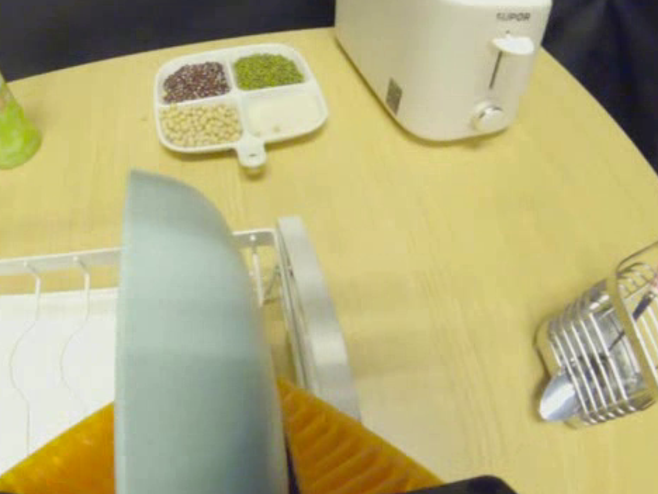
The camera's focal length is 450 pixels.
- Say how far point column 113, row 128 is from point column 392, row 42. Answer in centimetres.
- 29.4 centimetres
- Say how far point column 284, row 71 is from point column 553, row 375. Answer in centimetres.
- 42.1 centimetres
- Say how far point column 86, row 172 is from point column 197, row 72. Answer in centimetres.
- 18.4 centimetres
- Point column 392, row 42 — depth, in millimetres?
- 358 millimetres
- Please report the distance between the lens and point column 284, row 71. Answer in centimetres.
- 45.8 centimetres
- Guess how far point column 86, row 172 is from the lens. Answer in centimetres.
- 37.5 centimetres
